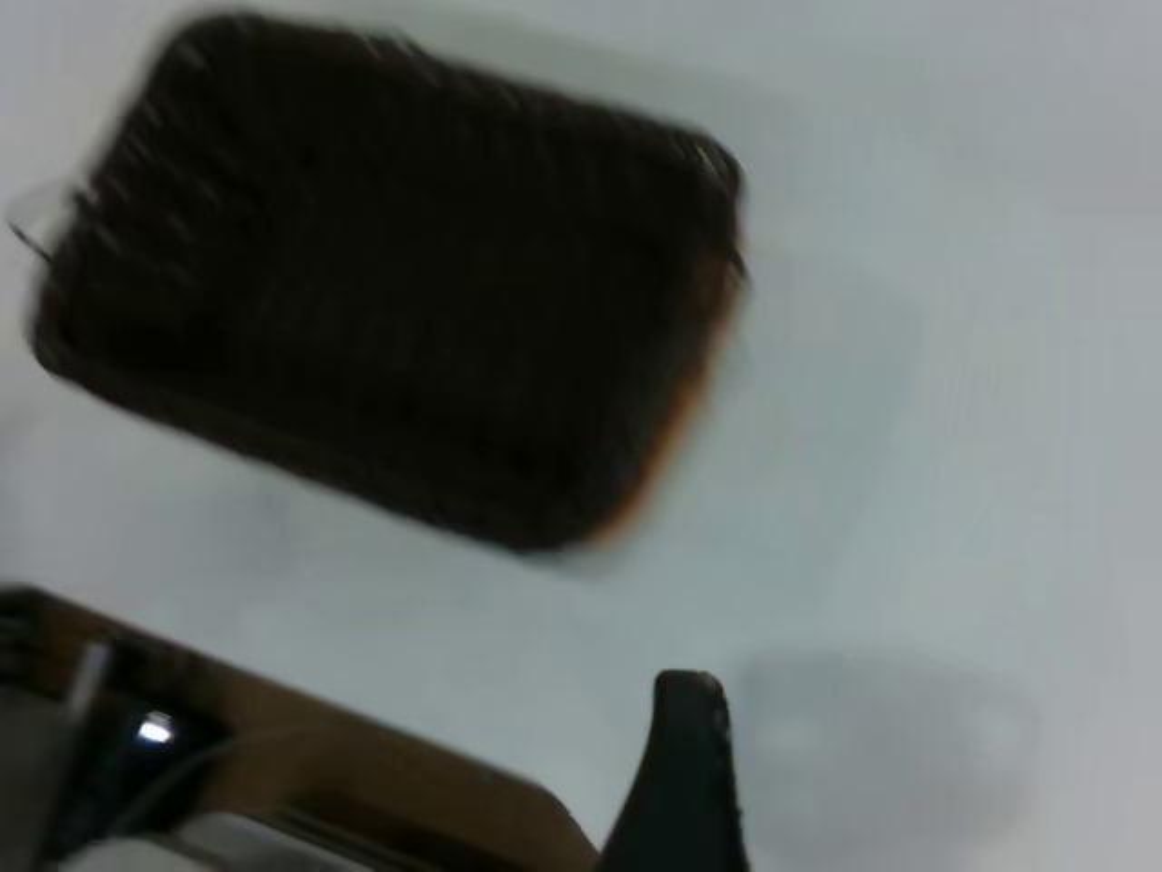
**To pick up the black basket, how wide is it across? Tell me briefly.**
21.1 centimeters wide.

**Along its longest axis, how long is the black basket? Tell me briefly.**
31.4 centimeters, roughly.

